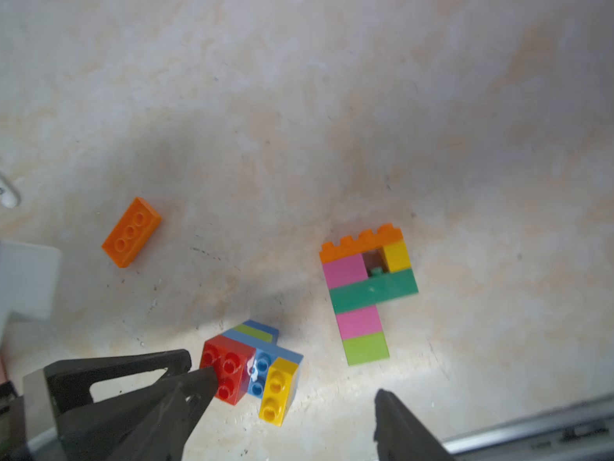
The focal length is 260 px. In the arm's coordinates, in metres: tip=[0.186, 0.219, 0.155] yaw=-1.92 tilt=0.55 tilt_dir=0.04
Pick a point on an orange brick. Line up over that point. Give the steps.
Orange brick: pixel (140, 220)
Where the gripper would land: (320, 315)
Offset right in the image ≈ -0.181 m
Offset up in the image ≈ 0.082 m
Image right, in the arm's axes = (cos(yaw), sin(yaw)) = (cos(-1.92), sin(-1.92)) = (-0.342, -0.940)
Image up, in the arm's axes = (-sin(yaw), cos(yaw)) = (0.940, -0.342)
Move = offset right × image right + offset up × image up = -0.181 × (-0.342, -0.940) + 0.082 × (0.940, -0.342) = (0.139, 0.142) m
New position = tip + move = (0.186, 0.219) + (0.139, 0.142) = (0.325, 0.361) m
Distance to move = √(0.139² + 0.142²) = 0.199 m
Lined up already (within 0.02 m)? 0.199 ≥ 0.02, so no
